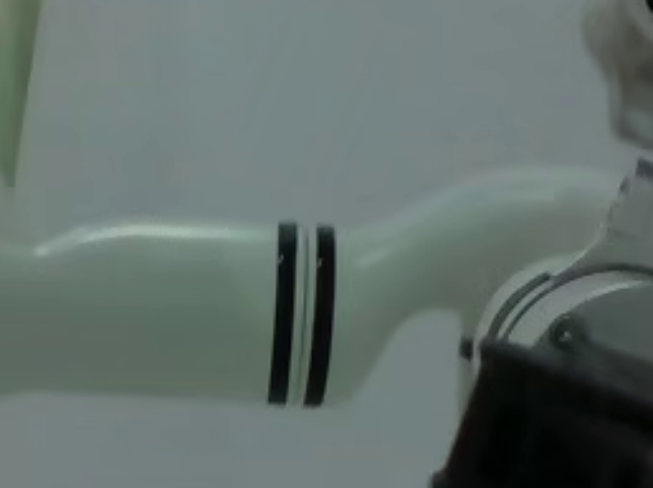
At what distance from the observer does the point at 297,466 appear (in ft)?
2.623

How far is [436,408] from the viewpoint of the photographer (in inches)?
30.76

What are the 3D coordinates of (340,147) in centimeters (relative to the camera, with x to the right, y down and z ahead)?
(0.7, -4.9, 79.0)

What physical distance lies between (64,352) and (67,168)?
358 millimetres

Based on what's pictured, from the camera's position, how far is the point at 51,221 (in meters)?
0.823

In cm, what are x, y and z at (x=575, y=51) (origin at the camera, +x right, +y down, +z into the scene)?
(12.1, -9.4, 76.3)

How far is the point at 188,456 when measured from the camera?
2.668ft

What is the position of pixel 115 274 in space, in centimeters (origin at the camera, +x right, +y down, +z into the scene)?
(-6.6, 0.9, 47.7)

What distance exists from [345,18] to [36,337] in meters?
0.362

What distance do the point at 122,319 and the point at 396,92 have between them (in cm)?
33.8

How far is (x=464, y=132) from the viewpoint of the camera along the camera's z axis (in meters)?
0.776

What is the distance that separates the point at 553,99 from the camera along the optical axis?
76.6 centimetres

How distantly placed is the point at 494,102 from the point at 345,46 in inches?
3.21

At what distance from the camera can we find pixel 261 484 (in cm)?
80.4

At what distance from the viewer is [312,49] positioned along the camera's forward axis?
2.600 feet

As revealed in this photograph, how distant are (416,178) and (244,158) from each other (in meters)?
0.091

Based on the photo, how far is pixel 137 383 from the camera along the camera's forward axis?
0.488m

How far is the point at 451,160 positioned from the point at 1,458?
298 millimetres
